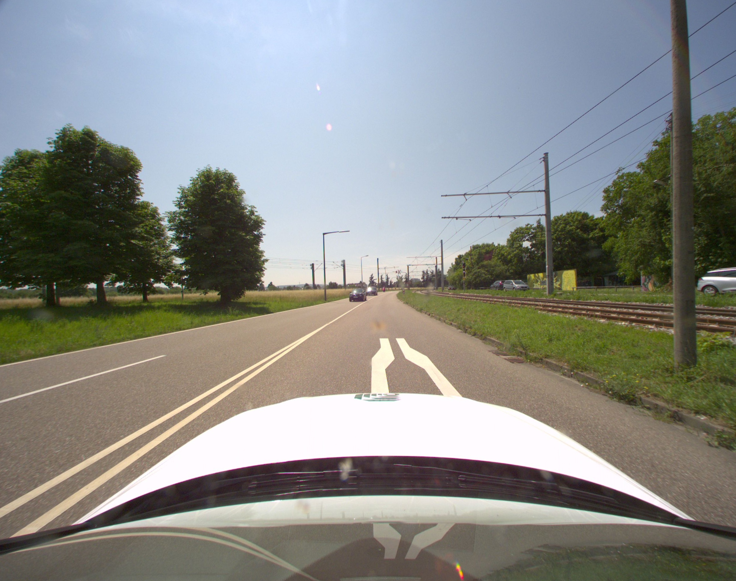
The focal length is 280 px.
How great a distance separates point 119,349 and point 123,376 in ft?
12.4

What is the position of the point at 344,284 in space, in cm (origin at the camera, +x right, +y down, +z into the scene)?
(-606, -90, 5866)

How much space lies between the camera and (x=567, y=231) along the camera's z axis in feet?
172

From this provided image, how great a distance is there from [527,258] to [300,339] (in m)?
61.5

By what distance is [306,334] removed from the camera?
31.6 feet

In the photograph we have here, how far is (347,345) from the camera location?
7599 mm

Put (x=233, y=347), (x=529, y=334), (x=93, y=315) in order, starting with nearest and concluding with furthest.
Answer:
(x=529, y=334)
(x=233, y=347)
(x=93, y=315)

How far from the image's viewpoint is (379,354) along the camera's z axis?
21.7ft

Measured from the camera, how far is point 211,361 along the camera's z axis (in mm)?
6166

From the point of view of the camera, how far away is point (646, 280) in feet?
76.6

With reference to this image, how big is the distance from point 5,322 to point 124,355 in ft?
33.8

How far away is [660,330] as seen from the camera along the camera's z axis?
233 inches

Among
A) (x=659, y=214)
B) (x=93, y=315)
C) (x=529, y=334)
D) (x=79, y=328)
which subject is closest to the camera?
(x=529, y=334)

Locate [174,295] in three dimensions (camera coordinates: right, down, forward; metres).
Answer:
(-29.27, 0.91, 40.55)

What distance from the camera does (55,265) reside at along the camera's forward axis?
1350cm

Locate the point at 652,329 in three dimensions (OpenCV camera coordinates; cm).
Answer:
(585, 84, 576)

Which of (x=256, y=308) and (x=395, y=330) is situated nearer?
(x=395, y=330)

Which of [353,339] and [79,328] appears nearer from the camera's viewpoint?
[353,339]

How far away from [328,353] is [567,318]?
6716 millimetres

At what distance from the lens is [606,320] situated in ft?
25.4

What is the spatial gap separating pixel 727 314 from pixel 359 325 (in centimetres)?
1127

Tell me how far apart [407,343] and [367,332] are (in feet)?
8.29

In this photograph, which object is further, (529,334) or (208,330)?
(208,330)
